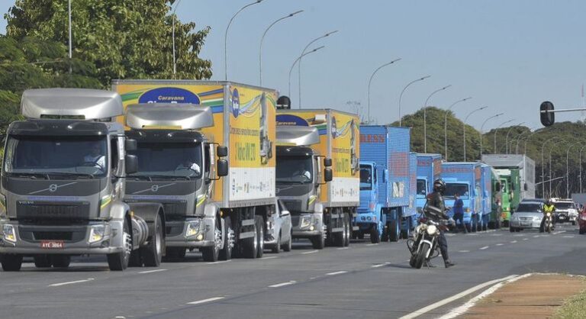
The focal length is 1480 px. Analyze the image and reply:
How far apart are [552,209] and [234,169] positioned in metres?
41.0

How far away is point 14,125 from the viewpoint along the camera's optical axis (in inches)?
978

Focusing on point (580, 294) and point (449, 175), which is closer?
point (580, 294)

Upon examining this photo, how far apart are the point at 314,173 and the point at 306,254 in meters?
3.78

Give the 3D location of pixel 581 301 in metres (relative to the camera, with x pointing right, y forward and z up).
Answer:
(3.47, 17.89, -1.71)

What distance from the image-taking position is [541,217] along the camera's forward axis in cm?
7100

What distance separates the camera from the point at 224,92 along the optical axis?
96.9 ft

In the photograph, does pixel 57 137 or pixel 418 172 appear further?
pixel 418 172

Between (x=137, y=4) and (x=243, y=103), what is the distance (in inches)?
1413

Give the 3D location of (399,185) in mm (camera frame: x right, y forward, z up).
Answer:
(3524, 49156, -846)

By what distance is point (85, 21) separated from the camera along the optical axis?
207ft

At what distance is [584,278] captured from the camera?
24391mm

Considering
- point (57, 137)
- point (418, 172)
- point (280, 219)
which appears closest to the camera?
point (57, 137)

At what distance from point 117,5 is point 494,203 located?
83.0ft

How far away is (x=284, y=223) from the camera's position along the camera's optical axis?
35875 mm

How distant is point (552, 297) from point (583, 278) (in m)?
5.38

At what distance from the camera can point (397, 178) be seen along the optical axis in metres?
48.9

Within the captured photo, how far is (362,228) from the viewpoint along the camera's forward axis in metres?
46.9

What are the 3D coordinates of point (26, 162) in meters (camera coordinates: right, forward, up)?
(-4.44, 24.73, -0.06)

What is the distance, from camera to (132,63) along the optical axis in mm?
64188

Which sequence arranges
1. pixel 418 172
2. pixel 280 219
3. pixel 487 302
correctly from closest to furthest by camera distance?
1. pixel 487 302
2. pixel 280 219
3. pixel 418 172

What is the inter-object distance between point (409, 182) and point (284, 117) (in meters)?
12.6

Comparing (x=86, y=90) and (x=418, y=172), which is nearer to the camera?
(x=86, y=90)
